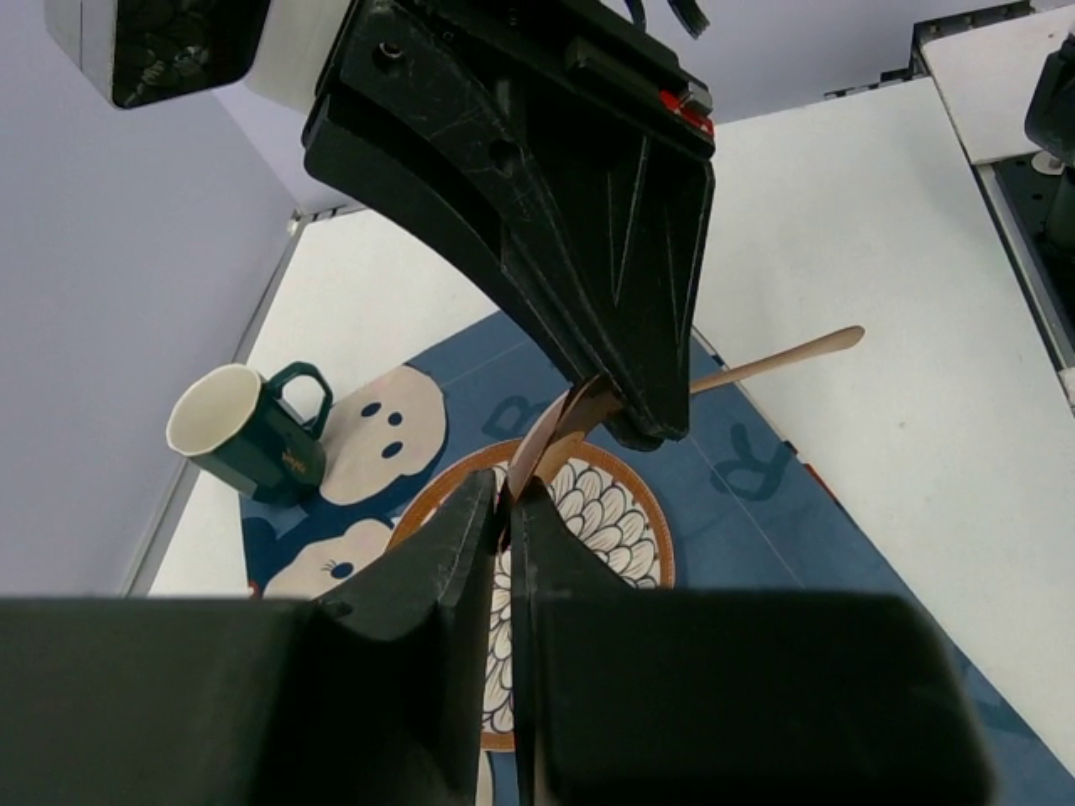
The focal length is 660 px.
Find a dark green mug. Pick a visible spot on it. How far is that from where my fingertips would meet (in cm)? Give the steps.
Where the fingertips would meet: pixel (506, 487), depth ≈ 14.9 cm
Dark green mug: pixel (244, 429), depth ≈ 47.9 cm
Forward = object depth − fingertip depth = 47.9 − 14.9 = 33.0 cm
Right of the fingertips ≈ -20.4 cm
Down from the fingertips ≈ -0.5 cm
Total distance = √(forward² + right² + down²) = √(33.0² + (-20.4)² + (-0.5)²) = 38.8 cm
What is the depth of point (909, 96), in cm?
58.9
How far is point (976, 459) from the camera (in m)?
0.395
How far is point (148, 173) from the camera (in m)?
0.656
